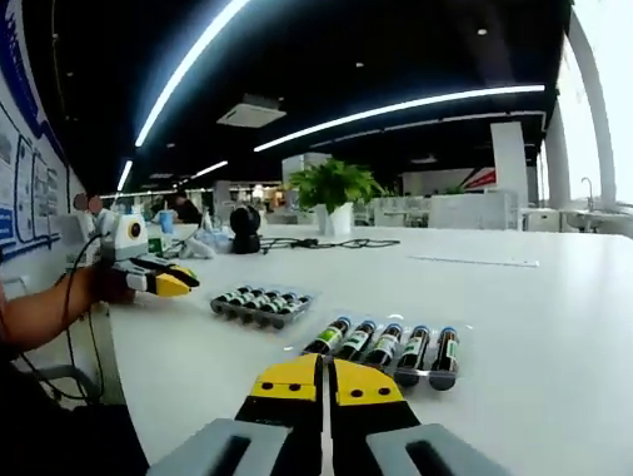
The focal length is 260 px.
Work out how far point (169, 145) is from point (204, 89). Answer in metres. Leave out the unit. 2.667
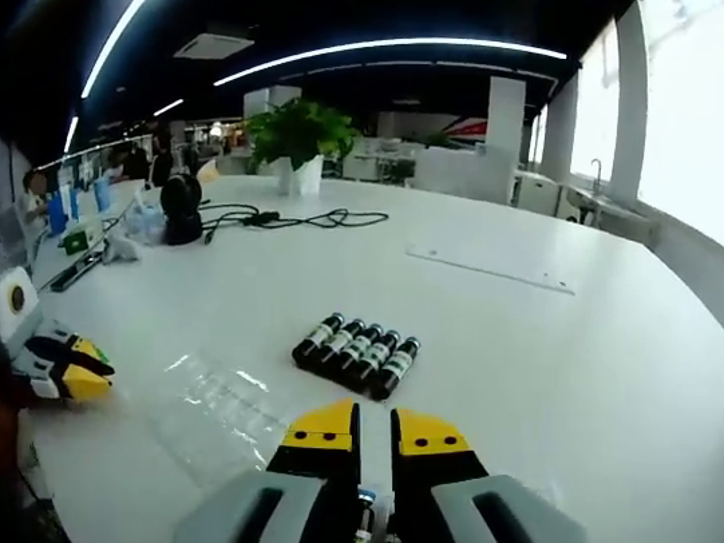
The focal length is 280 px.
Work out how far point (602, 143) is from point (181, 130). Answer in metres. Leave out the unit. 7.652
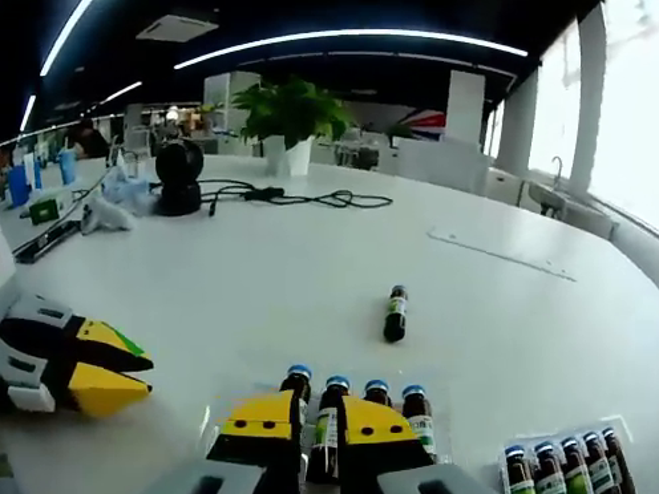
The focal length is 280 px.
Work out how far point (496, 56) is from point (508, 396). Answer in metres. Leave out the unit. 5.588
